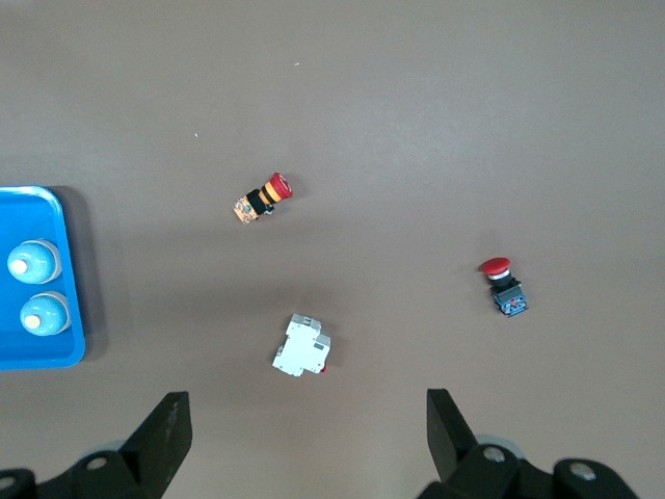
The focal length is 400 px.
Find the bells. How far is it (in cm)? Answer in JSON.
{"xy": [32, 261], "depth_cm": 54.7}
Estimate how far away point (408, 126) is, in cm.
54.1
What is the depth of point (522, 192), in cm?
55.3
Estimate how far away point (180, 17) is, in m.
0.524
